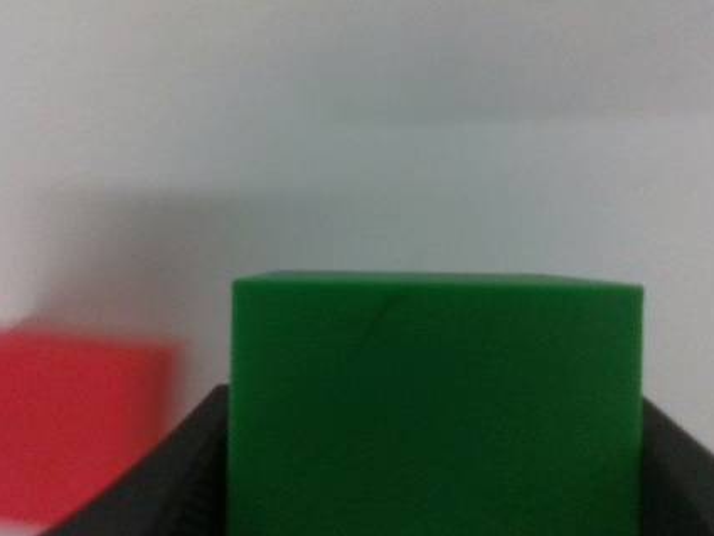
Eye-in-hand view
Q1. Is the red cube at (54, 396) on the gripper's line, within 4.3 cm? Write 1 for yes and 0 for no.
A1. 0

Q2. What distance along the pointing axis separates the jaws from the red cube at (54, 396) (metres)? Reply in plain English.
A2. Depth-wise, along the approach, the red cube at (54, 396) lies in front of the fingers by 0.067 m.

